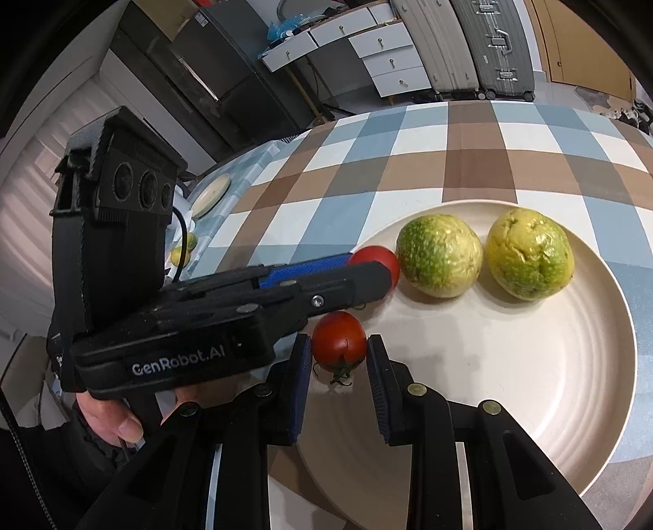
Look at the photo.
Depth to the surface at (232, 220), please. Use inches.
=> 14 in
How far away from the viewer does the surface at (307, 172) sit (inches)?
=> 13 in
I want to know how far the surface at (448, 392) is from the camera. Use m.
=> 0.12 m
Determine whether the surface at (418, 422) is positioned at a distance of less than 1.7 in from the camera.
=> no
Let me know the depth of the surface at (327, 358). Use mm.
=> 110 mm
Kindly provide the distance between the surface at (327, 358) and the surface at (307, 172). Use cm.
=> 28 cm
